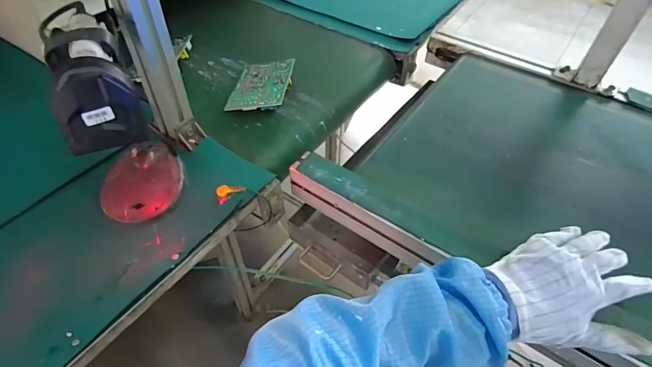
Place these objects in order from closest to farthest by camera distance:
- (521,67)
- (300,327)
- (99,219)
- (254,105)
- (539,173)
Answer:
1. (300,327)
2. (99,219)
3. (539,173)
4. (254,105)
5. (521,67)

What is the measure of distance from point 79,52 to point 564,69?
727 mm

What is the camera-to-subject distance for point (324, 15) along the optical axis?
2.821 ft

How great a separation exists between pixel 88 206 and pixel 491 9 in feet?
8.500

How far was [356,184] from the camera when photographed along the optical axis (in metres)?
0.497

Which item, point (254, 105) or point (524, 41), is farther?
point (524, 41)

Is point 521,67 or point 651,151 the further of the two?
point 521,67

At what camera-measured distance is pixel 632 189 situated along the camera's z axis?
1.671 ft

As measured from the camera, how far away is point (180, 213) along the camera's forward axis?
1.836 feet

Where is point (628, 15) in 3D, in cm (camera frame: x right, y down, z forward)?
(43.6, -24.1, 54.6)

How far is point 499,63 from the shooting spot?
69.9 cm

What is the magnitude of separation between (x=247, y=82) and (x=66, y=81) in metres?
0.355

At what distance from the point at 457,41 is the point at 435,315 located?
592 mm

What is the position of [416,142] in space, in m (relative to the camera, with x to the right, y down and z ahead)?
(0.131, -0.060, 0.553)

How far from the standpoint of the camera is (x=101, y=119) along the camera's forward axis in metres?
0.358

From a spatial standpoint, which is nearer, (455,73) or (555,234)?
(555,234)

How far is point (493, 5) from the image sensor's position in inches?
95.91

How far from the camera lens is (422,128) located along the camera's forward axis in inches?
22.69

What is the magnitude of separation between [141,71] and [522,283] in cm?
52.4

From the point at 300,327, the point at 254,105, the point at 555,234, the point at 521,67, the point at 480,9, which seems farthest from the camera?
the point at 480,9

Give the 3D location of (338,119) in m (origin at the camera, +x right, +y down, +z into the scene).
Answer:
(0.022, -0.114, 0.679)

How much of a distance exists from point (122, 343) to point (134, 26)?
1125 mm

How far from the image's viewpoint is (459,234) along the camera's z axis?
0.461m
